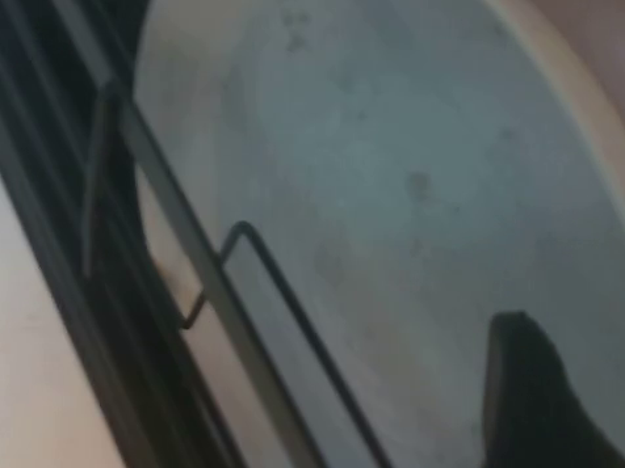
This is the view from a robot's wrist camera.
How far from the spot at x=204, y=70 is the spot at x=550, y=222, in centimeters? 10.9 cm
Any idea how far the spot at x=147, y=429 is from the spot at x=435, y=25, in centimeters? 16.2 cm
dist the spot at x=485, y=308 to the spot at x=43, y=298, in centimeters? 18.3 cm
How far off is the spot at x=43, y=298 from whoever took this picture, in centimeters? 28.9 cm
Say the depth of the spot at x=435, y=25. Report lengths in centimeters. 15.0 cm
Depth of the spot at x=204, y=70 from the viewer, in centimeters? 21.2 cm
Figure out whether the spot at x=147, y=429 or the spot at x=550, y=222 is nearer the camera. The spot at x=550, y=222
